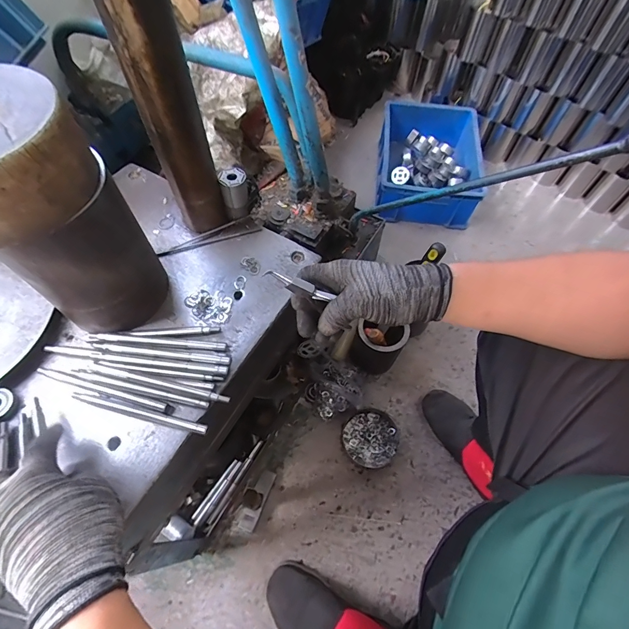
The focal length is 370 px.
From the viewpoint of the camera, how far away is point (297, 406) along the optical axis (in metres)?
0.885

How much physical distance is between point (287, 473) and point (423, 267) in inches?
23.51

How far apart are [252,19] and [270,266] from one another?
31.0 centimetres

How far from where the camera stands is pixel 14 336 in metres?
0.450

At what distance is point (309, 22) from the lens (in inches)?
43.26

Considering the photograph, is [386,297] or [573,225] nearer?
[386,297]

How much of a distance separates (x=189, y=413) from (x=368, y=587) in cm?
54.9

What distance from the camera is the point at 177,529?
0.699 metres

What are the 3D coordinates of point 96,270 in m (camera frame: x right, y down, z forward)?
(-0.226, -0.045, 0.385)

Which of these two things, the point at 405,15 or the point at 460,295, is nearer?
the point at 460,295

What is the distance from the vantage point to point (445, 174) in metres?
1.096

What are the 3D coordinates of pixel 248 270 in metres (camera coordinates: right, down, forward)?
(-0.092, -0.062, 0.523)

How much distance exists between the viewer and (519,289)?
1.233ft

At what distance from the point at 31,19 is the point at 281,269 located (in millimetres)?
473

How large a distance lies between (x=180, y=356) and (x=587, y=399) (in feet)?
1.558

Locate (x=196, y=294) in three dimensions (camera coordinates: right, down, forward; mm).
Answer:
(-160, -28, 504)

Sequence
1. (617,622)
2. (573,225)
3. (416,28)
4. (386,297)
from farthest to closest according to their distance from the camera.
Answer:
(416,28)
(573,225)
(386,297)
(617,622)

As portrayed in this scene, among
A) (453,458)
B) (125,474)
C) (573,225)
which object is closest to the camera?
(125,474)

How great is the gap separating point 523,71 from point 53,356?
1.512 meters

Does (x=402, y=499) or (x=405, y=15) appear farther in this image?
(x=405, y=15)

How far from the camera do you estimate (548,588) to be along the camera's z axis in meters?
0.289

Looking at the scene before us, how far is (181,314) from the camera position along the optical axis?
0.489m

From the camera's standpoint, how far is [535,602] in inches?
11.37
